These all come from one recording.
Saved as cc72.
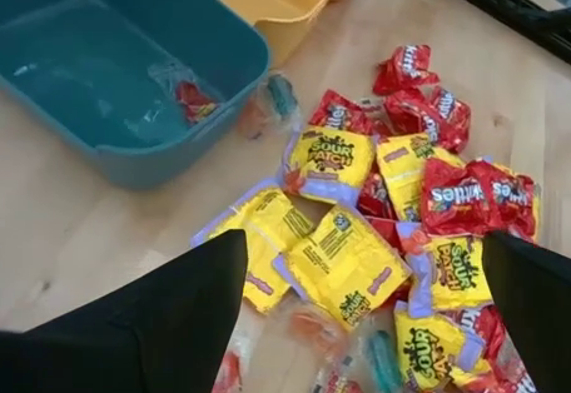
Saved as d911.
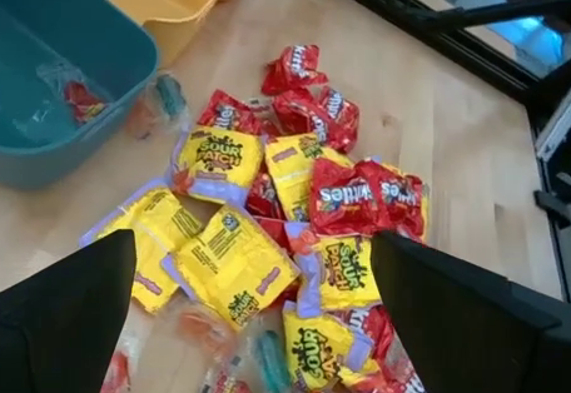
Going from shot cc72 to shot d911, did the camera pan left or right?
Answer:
right
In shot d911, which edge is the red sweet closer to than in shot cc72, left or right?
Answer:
left
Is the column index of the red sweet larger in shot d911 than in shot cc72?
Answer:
no
